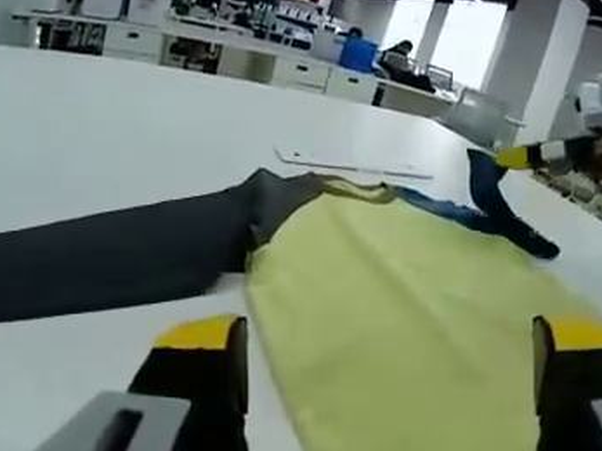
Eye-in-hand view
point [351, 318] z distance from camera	0.276 meters
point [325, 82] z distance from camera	2.411 meters
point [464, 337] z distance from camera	0.274 meters
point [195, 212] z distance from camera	0.357 meters
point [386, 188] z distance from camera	0.530 meters
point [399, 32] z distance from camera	5.126 meters
